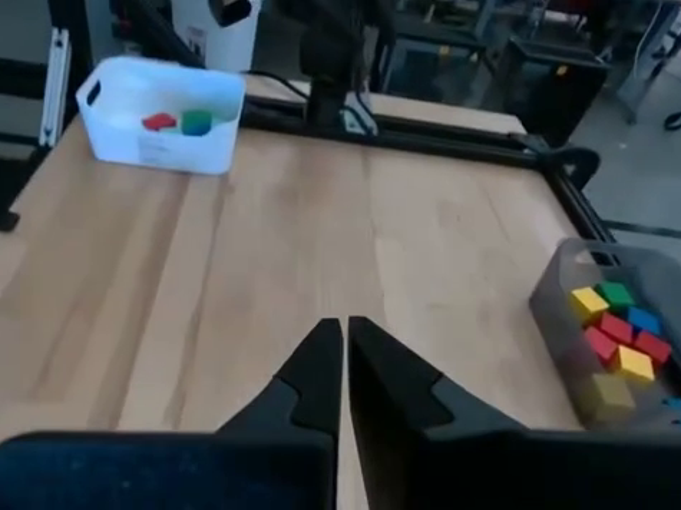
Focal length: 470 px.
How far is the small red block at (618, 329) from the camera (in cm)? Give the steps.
True size: about 3.5 cm
Endpoints: (599, 320), (631, 336)
Apparent size = sqrt((631 - 599)^2 + (336 - 320)^2) = 36 px
Distance = focal length * true size / apparent size = 470 * 3.5 / 36 = 45.7 cm
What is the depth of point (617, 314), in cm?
50.7
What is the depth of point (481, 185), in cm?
69.7
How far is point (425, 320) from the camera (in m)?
0.494
